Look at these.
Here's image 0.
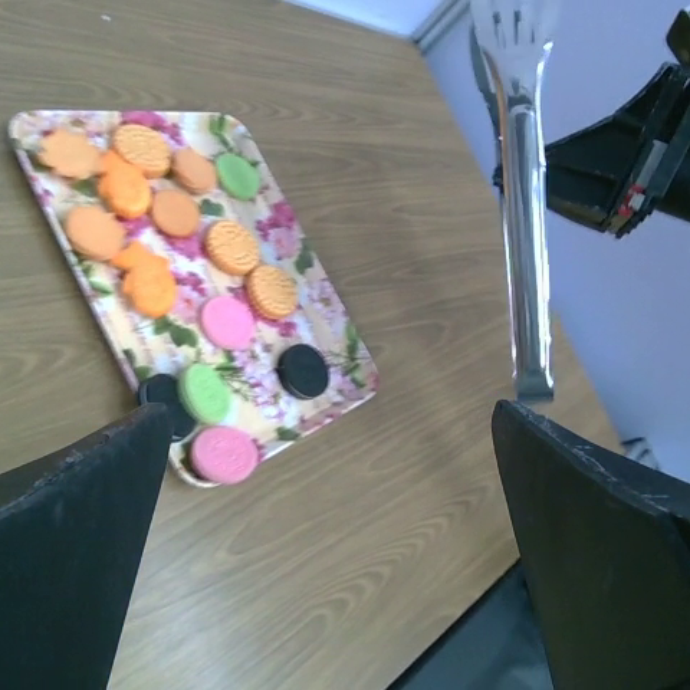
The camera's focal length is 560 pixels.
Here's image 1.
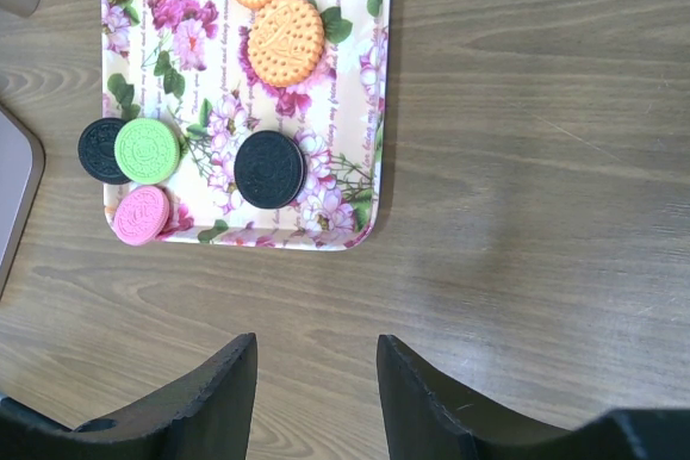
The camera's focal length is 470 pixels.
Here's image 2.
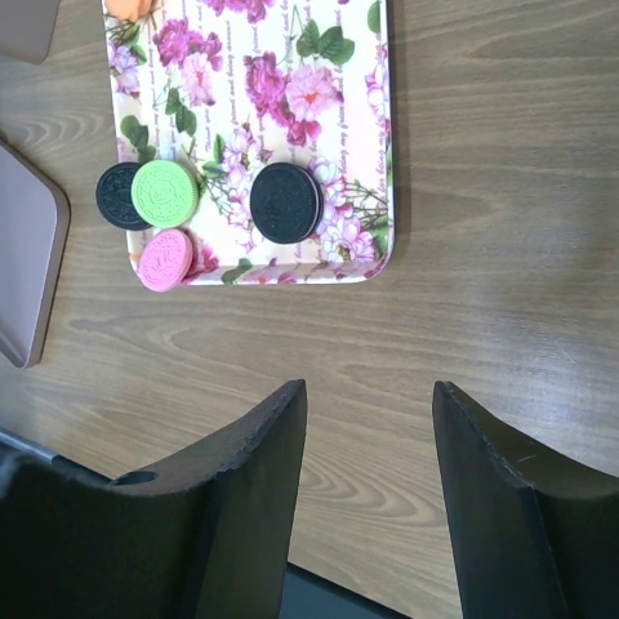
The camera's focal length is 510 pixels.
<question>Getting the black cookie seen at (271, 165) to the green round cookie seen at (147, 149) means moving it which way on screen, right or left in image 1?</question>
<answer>Left.</answer>
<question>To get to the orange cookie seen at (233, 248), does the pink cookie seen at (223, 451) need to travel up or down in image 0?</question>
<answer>Up.</answer>
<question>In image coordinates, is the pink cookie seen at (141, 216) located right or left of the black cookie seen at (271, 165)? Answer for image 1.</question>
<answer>Left.</answer>
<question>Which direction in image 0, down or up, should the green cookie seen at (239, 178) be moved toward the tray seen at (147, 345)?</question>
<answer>Down.</answer>
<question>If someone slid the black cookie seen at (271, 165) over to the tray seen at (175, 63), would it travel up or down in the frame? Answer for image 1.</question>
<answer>Up.</answer>
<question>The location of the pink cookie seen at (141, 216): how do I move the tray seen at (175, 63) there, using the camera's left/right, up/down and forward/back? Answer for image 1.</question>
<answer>2.6 centimeters to the left, 10.3 centimeters down and 0.7 centimeters forward.</answer>
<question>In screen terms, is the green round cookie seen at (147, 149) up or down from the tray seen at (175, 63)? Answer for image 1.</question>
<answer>Down.</answer>
